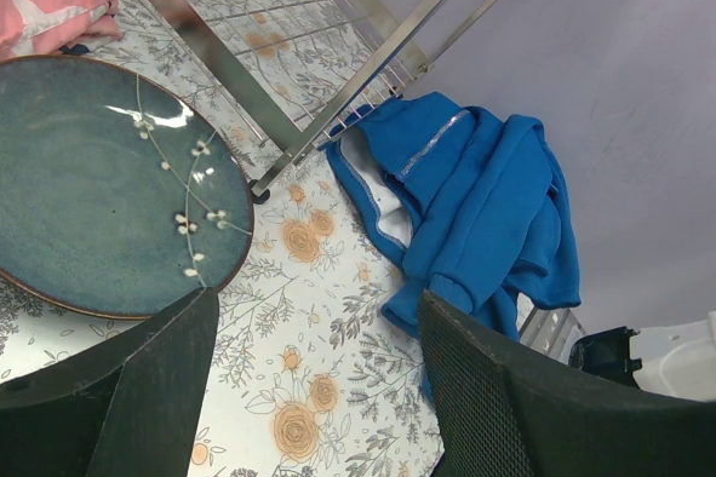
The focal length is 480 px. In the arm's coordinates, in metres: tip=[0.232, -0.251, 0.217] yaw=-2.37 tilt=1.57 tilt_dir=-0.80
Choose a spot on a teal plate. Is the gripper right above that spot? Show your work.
Teal plate: pixel (90, 187)
Spot straight below the gripper: (108, 445)
Offset right in the image ≈ -0.063 m
Offset up in the image ≈ 0.158 m
Image right, in the arm's axes = (cos(yaw), sin(yaw)) = (cos(-2.37), sin(-2.37)) = (-0.717, -0.697)
Image up, in the arm's axes = (-sin(yaw), cos(yaw)) = (0.697, -0.717)
Move = offset right * image right + offset up * image up = -0.063 * (-0.717, -0.697) + 0.158 * (0.697, -0.717) = (0.155, -0.069) m
Goal = tip + move = (0.232, -0.251) + (0.155, -0.069) = (0.387, -0.320) m
Distance to move = sqrt(0.155^2 + (-0.069)^2) = 0.170 m
Lined up (within 0.02 m)? 0.170 >= 0.02, so no
